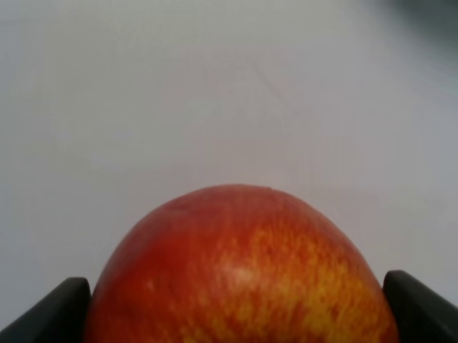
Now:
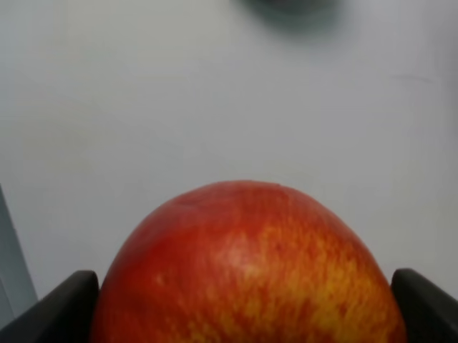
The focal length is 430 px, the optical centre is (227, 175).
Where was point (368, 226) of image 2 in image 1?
out of view
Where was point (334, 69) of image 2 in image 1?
out of view
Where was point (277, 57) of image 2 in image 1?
[451, 87]
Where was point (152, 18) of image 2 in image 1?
out of view
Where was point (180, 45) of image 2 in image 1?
[258, 40]
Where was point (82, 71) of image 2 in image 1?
[56, 70]
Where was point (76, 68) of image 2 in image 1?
[43, 63]
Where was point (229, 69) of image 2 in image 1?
[349, 100]
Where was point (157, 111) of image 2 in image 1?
[195, 164]
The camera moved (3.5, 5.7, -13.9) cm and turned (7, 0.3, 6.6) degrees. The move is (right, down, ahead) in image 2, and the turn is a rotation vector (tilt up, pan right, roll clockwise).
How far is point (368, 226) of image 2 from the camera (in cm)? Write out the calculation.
Match in image 1: out of view, so can't triangulate
Depth ≈ 28.9 cm
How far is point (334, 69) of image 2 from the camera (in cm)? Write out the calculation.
Match in image 1: out of view, so can't triangulate
Depth ≈ 28.1 cm
